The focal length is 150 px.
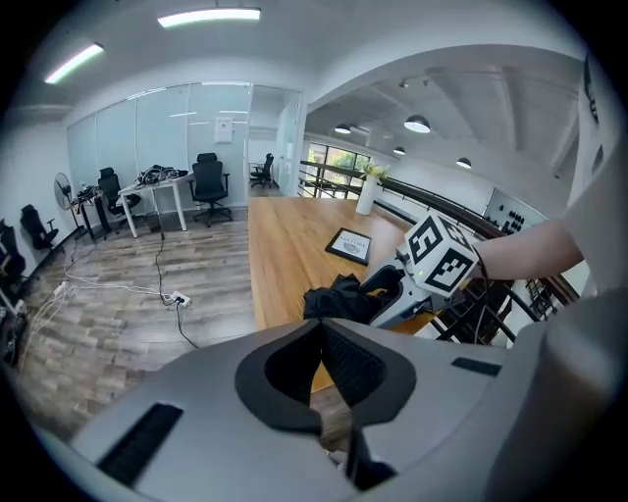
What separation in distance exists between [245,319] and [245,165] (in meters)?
2.752

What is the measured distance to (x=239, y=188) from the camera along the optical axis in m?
2.673

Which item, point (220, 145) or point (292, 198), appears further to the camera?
point (220, 145)

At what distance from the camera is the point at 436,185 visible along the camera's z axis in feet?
18.038

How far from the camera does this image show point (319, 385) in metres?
0.189

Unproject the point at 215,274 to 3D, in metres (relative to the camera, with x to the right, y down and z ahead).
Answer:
(-1.002, 0.245, 1.299)

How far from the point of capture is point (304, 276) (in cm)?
39.1

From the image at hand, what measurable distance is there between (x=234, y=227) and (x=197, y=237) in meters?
0.549

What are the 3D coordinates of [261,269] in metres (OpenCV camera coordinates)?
(-0.148, 0.054, 0.386)

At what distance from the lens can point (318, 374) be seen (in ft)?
0.669

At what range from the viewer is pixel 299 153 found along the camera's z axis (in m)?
2.795

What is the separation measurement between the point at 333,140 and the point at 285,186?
3.812 metres

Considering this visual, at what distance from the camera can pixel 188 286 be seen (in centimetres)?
109.7

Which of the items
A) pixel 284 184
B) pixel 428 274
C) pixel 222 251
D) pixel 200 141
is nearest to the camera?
pixel 428 274

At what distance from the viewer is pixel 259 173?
4.587m

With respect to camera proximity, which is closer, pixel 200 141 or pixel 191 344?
pixel 191 344

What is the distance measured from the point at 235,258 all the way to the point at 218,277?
0.333 metres
